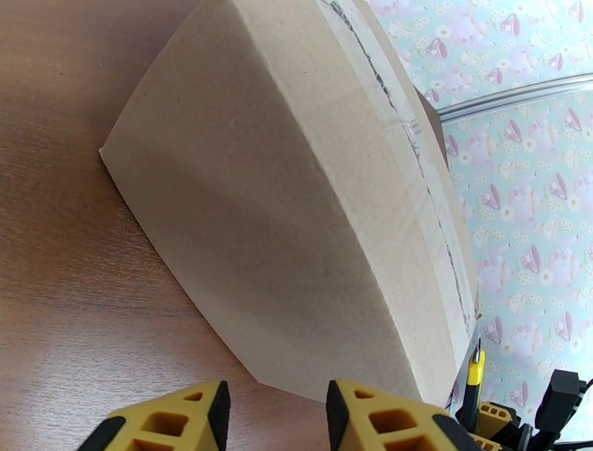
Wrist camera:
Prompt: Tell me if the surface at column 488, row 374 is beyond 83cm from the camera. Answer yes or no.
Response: No.

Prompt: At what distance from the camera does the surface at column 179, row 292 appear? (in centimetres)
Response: 22.4cm.

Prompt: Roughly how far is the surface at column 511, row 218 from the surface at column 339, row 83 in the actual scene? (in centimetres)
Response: 72.2cm.

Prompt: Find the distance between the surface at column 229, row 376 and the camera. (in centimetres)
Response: 24.2cm.

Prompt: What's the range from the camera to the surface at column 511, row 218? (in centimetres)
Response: 58.8cm.

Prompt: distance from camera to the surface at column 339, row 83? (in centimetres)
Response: 10.2cm.

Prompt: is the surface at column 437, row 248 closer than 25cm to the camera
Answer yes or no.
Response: Yes.

